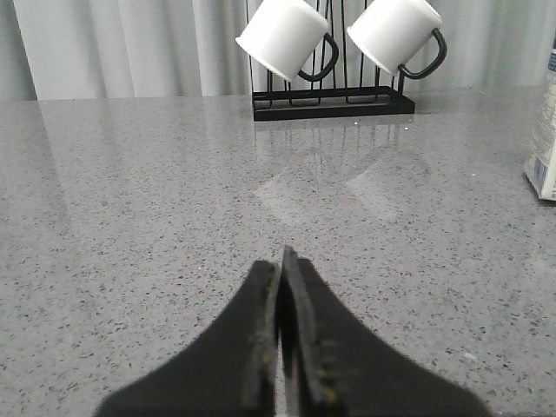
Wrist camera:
From the viewpoint, point (26,205) is farther than point (63,373) by approximately 16.4 centimetres.
Seen from the camera, point (35,215) lies at a depth of 34.1 centimetres.
Measured in 3D, the distance from point (47,322) to point (63,373) is 4.2 centimetres.
